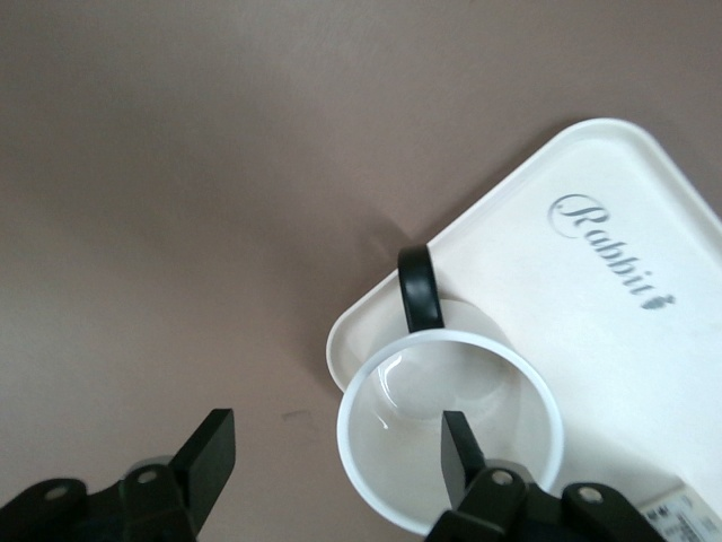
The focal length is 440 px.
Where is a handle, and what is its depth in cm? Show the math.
Pixel: (420, 294)
Edge pixels: (401, 292), (436, 285)
Apparent size = sqrt((436 - 401)**2 + (292 - 285)**2) = 36 px
Physical size ~ 1.6 cm
Depth = focal length * physical size / apparent size = 440 * 1.6 / 36 = 19.6 cm
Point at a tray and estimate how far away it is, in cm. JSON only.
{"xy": [590, 253], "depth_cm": 24.5}
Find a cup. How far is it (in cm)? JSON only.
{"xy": [455, 361], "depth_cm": 26.4}
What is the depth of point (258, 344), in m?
0.284
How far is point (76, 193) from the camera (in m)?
0.284
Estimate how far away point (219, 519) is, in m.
0.309
